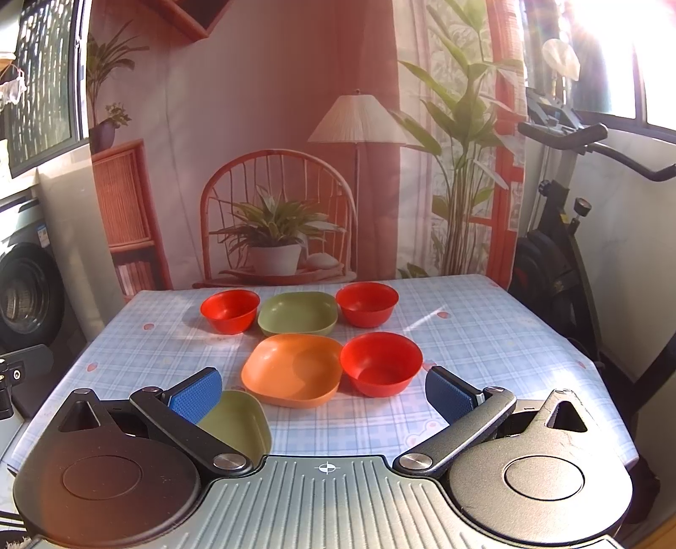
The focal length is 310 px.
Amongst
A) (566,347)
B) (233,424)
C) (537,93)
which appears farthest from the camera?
(537,93)

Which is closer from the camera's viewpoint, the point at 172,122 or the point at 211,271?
the point at 172,122

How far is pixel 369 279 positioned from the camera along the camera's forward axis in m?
0.904

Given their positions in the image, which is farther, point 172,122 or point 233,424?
point 172,122

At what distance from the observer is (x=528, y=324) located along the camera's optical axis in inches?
21.56

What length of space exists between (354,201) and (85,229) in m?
1.230

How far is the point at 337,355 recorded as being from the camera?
489mm

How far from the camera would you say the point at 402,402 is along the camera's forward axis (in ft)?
1.372

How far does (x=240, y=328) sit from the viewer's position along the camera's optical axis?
575 mm

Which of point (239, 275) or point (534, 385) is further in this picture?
point (239, 275)

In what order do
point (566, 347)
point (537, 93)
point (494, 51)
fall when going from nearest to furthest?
point (566, 347)
point (494, 51)
point (537, 93)

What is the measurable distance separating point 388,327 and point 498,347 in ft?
0.694

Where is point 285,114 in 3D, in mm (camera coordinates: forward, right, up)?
(664, -93, 430)

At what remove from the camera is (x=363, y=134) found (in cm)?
69.4

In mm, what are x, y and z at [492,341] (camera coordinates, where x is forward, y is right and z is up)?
(517, 308, -85)

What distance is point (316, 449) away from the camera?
0.361m

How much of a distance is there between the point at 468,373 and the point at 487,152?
2.007 feet

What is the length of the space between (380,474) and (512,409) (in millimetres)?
53

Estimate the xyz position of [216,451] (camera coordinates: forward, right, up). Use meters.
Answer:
(0.062, -0.024, -0.035)

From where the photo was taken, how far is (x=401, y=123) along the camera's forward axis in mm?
679

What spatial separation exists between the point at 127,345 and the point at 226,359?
23.8cm

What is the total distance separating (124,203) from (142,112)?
10.40 inches

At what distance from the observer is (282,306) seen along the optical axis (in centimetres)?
64.2
